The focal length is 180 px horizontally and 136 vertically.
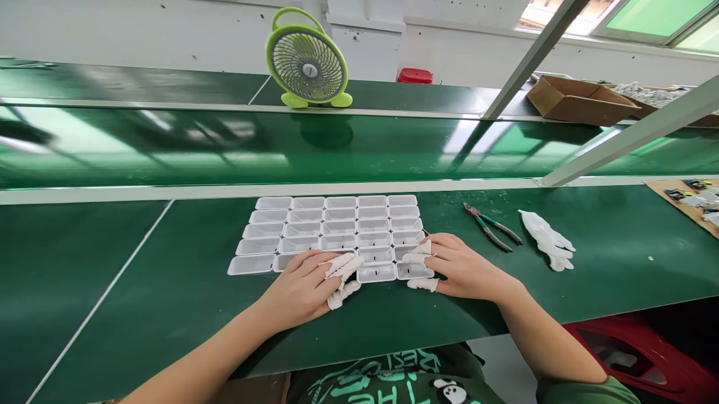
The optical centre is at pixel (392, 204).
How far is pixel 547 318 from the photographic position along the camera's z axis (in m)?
0.24

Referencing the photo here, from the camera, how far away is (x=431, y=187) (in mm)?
429

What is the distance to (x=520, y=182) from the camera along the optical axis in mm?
479

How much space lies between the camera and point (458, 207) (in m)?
0.41

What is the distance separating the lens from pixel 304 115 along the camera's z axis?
0.65 m

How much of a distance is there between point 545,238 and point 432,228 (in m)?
0.23

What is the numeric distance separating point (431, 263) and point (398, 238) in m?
0.13

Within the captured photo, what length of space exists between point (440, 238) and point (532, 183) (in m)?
0.42

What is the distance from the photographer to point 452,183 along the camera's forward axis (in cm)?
45.0

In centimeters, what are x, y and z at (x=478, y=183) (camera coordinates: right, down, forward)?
(22.5, -7.4, 45.8)

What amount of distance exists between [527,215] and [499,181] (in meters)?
0.14

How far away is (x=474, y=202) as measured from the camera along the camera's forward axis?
0.42 metres

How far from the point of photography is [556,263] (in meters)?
0.33

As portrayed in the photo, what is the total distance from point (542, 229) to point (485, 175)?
226mm

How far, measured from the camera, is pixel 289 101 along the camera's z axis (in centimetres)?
56.7

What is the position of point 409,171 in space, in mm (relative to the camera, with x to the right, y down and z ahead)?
(47, -119, 470)

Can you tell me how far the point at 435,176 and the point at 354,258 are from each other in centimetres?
34.3

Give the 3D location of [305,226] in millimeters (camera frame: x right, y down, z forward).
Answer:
(-165, 56, 334)
